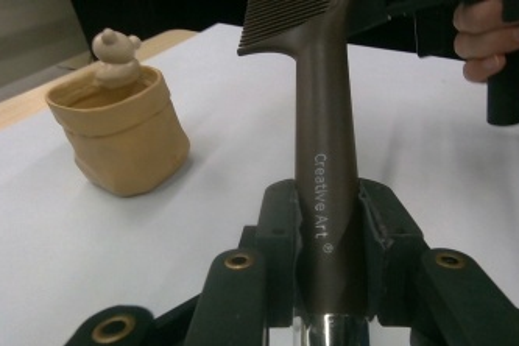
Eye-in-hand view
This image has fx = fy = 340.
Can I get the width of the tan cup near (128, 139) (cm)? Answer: Around 7 cm across.
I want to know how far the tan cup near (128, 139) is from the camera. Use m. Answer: About 0.23 m.
